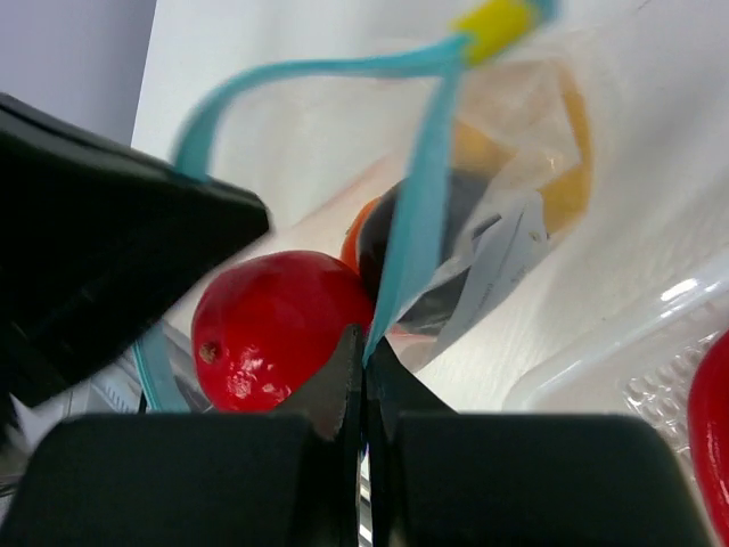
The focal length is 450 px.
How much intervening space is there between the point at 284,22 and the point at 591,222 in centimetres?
31.0

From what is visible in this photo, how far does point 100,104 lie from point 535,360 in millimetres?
546

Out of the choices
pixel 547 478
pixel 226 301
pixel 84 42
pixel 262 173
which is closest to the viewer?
pixel 547 478

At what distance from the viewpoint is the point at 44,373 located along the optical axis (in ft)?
0.354

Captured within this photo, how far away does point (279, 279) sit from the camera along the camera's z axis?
162mm

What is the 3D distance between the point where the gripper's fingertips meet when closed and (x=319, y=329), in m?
0.018

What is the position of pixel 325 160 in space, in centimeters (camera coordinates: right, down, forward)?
(-3.8, -10.1, 38.2)

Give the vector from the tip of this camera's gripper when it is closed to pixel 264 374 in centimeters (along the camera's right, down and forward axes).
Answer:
(-3.4, 1.3, 0.3)

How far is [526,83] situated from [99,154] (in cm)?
26.9

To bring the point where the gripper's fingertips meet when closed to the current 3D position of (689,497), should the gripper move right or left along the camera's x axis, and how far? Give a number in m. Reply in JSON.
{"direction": "right", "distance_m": 0.024}

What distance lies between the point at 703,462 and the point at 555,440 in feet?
0.925

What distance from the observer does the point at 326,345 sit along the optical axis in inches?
6.24

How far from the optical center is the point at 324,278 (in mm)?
169

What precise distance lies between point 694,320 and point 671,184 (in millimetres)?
81

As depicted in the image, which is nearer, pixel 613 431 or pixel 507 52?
pixel 613 431

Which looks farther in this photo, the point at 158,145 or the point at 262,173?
the point at 158,145

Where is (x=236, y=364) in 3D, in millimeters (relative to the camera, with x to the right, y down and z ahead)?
(-45, 29, 152)

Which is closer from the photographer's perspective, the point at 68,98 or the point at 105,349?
the point at 105,349

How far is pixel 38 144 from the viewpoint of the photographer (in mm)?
92

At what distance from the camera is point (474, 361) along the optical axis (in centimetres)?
33.2

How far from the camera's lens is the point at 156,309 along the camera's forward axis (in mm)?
133

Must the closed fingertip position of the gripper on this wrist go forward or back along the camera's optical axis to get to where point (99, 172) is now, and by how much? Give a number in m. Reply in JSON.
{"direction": "back", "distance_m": 0.046}

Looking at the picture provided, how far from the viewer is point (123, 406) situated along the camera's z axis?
1.905 feet

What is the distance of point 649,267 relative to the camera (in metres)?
0.269

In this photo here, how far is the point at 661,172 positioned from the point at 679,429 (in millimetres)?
152

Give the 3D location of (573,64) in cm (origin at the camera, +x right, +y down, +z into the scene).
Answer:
(12.9, -13.5, 27.8)

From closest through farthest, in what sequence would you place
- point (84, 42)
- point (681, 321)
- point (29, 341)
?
1. point (29, 341)
2. point (681, 321)
3. point (84, 42)
